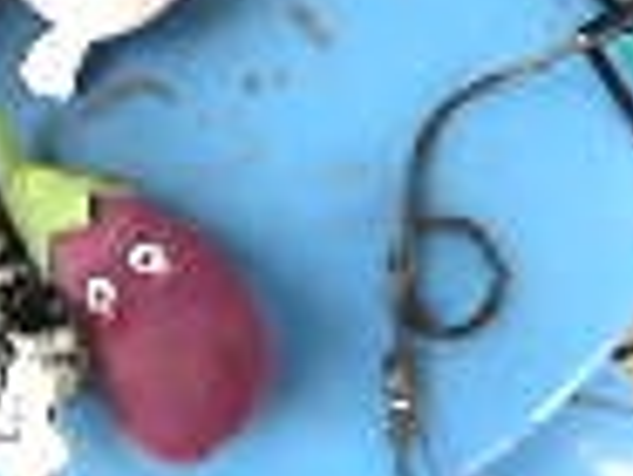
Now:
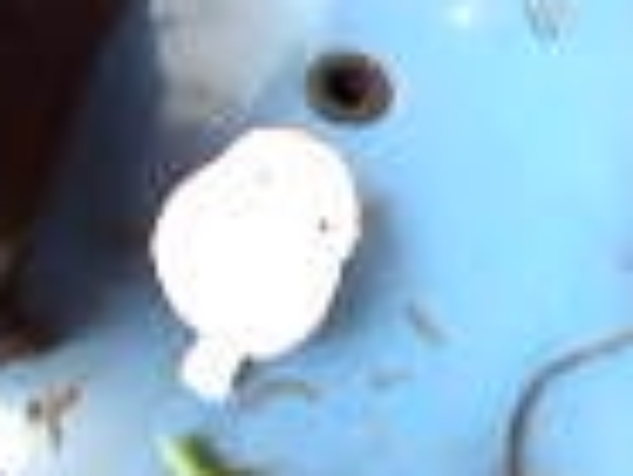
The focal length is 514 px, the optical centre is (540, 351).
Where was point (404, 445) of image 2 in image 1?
[280, 157]
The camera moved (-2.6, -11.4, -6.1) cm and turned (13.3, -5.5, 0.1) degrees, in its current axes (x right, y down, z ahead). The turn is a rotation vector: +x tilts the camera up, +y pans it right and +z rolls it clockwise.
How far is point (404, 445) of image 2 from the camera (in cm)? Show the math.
Same point in image 1: (280, 157)
Lens distortion: too large to triangulate
Depth by eye: about 36.0 cm
